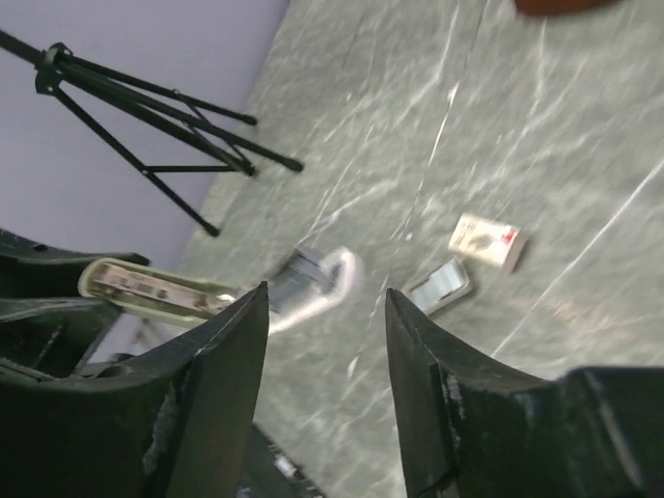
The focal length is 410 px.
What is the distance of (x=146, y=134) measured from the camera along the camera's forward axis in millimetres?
745

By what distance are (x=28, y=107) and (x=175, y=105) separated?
0.218 metres

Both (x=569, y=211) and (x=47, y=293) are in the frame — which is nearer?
(x=47, y=293)

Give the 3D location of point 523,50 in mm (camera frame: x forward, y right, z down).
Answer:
(384, 174, -186)

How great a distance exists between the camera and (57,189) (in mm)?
675

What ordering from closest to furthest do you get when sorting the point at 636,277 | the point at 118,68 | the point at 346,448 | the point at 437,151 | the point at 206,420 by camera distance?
the point at 206,420
the point at 636,277
the point at 346,448
the point at 437,151
the point at 118,68

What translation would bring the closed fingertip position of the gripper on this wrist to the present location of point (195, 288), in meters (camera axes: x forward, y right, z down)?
(0.107, -0.085, 0.008)

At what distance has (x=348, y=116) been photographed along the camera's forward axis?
0.547 m

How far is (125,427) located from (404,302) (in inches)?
3.47

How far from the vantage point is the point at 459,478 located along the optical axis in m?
0.064

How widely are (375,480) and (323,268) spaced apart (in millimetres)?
235

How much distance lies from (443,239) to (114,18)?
68.5cm

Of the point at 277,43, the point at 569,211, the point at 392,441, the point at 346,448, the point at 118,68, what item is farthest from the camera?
the point at 277,43

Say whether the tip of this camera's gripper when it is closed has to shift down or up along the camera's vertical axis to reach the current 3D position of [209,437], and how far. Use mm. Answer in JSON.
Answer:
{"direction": "down", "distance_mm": 21}

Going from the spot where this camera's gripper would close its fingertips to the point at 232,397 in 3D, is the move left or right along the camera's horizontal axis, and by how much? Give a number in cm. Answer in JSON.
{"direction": "left", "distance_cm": 2.1}

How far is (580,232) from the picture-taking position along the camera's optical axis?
0.964ft

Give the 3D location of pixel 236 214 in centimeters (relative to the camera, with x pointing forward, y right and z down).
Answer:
(68.1, -17.2, -5.4)

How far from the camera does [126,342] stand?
2.587 feet

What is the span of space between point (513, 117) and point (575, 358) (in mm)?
214

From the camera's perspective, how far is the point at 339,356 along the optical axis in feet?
1.367

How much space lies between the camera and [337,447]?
38.1 cm

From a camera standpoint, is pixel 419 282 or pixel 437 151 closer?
pixel 419 282

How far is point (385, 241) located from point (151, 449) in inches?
14.73

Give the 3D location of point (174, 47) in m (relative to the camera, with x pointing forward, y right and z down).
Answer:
(0.751, -0.305, -0.370)

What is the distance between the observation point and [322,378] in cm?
42.3

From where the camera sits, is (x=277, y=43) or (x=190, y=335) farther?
(x=277, y=43)

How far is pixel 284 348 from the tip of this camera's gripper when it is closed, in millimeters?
352
